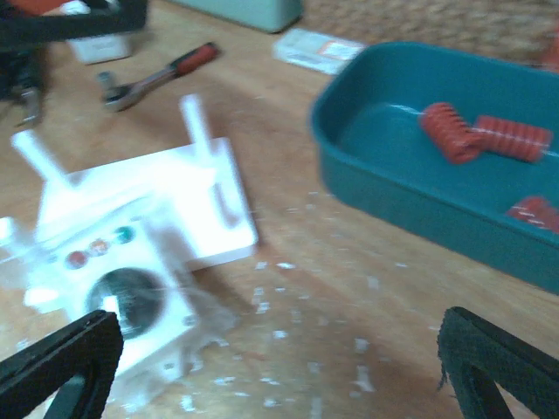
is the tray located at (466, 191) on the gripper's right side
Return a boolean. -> true
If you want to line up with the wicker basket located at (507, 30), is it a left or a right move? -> For the wicker basket located at (507, 30), it's right.
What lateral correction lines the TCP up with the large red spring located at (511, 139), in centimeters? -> It's 18.8 cm to the right.
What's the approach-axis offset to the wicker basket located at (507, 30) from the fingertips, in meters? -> 0.283 m in the pointing direction.
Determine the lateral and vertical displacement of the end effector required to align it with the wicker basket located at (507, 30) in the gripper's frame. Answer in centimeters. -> It's 20.7 cm to the right and 7.9 cm up in the gripper's frame.
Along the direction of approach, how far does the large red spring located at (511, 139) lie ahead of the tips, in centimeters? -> Approximately 20.5 cm.
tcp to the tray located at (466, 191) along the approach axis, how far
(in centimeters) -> 18.3 cm in the pointing direction.
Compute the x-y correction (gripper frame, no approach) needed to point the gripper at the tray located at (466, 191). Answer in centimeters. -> The sideways and vertical offset from the gripper's axis to the tray located at (466, 191) is 15.1 cm to the right and 3.9 cm down.
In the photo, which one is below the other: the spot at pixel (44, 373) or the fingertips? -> In the photo, the spot at pixel (44, 373) is below the fingertips.
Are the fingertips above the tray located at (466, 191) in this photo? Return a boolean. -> False.
